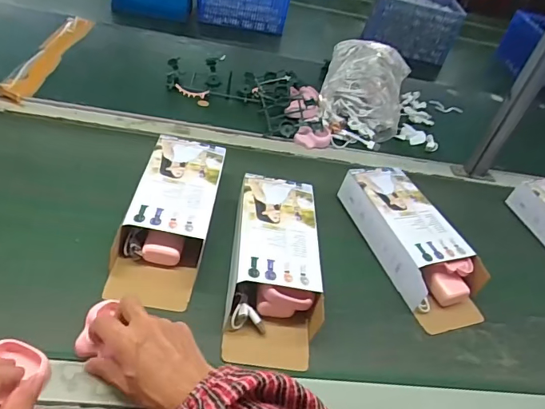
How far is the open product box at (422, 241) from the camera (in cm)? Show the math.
Edges: (367, 168), (471, 326)
Actual size ≈ 26.4 cm
Size in the image = √((471 - 367)² + (326 - 168)²) = 189 px
Focal length ≈ 450 px
Depth = focal length · actual size / size in the image = 450 · 26.4 / 189 = 62.9 cm
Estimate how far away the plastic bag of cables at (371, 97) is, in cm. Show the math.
Edges: (385, 44), (362, 135)
Actual size ≈ 19.1 cm
Size in the image = √((385 - 362)² + (135 - 44)²) = 94 px
Depth = focal length · actual size / size in the image = 450 · 19.1 / 94 = 91.4 cm
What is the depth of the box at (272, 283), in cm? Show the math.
Edges: (289, 180), (267, 367)
Actual size ≈ 23.3 cm
Size in the image = √((289 - 267)² + (367 - 180)²) = 188 px
Depth = focal length · actual size / size in the image = 450 · 23.3 / 188 = 55.8 cm
